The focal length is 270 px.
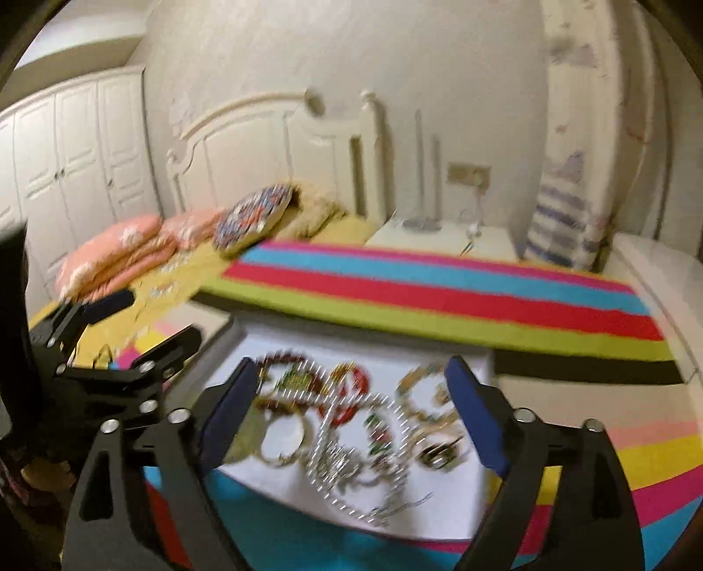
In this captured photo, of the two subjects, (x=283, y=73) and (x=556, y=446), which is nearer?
(x=556, y=446)

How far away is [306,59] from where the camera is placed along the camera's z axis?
0.888 m

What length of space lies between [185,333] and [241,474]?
130 mm

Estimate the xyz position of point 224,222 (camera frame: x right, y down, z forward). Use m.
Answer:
(-0.531, -0.280, 1.003)

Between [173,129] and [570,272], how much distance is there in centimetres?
227.1

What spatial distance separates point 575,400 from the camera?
0.599 feet

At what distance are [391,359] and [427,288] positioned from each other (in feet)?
0.515

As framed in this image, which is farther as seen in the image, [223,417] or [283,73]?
[283,73]

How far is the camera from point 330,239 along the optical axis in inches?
39.39

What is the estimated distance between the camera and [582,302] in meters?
0.303

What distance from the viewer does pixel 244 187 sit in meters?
1.346

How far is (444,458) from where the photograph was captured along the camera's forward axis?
0.506 feet

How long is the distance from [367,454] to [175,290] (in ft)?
2.911

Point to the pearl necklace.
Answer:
(374, 444)

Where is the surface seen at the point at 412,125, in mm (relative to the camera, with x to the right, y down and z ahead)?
(235, -657, 919)

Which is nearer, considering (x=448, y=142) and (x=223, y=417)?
(x=223, y=417)

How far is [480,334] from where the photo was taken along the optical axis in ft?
0.941

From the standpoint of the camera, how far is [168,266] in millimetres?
1023
